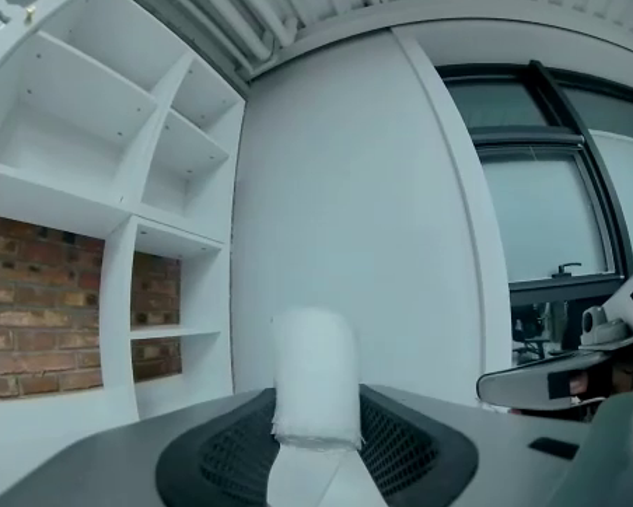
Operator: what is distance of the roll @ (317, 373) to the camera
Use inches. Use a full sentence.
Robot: In this image, the depth of the roll @ (317, 373) is roughly 3.7 inches.
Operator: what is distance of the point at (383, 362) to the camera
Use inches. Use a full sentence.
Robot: In this image, the depth of the point at (383, 362) is roughly 25.0 inches.
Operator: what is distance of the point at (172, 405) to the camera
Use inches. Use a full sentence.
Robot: In this image, the depth of the point at (172, 405) is roughly 17.2 inches.
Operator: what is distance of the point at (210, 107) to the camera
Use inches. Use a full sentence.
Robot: In this image, the depth of the point at (210, 107) is roughly 29.1 inches.
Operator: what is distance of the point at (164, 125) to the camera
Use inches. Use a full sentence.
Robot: In this image, the depth of the point at (164, 125) is roughly 19.1 inches.
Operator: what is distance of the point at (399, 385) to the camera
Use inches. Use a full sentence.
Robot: In this image, the depth of the point at (399, 385) is roughly 23.2 inches.
